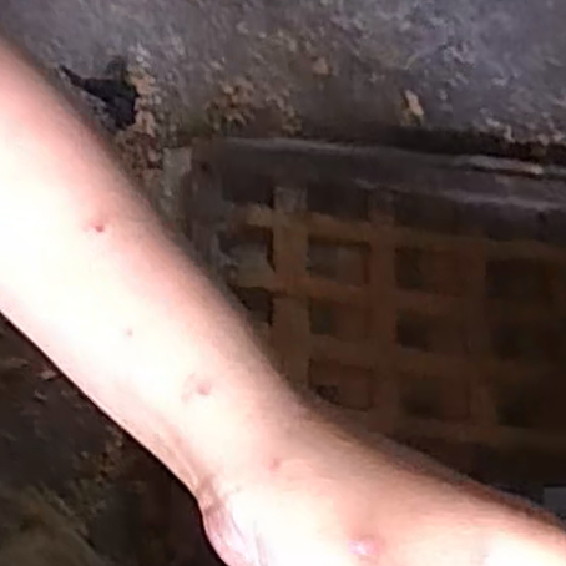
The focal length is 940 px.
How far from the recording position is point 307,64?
102.2 cm

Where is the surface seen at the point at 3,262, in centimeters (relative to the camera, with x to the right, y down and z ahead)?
(-9.1, -0.7, 29.6)

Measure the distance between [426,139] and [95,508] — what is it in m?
0.521

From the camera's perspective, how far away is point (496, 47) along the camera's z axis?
108.9 centimetres

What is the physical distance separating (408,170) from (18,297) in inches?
24.78

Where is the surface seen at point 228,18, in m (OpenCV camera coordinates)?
(-0.062, -0.293, 1.044)

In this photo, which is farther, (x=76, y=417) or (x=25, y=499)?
(x=76, y=417)

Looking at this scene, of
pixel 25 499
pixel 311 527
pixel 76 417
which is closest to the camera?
pixel 311 527

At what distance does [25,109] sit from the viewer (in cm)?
30.3

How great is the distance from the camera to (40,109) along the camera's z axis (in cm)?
30.3

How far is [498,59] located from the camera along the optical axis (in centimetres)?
107.8

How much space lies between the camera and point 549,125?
1.029 meters

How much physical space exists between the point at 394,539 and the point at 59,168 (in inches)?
5.99

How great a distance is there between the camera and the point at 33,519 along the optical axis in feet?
2.290

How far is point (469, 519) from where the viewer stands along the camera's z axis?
22.9 cm

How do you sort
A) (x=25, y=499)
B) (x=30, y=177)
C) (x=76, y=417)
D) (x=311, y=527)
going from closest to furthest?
1. (x=311, y=527)
2. (x=30, y=177)
3. (x=25, y=499)
4. (x=76, y=417)

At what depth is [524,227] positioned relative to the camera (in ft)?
2.873

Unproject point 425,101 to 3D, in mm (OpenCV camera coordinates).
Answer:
(148, -191, 1019)

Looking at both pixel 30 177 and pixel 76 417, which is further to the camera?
pixel 76 417

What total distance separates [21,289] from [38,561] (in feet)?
1.376

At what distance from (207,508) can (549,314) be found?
2.020 ft

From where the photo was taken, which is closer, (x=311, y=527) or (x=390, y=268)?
(x=311, y=527)

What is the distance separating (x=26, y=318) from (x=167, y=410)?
72 mm
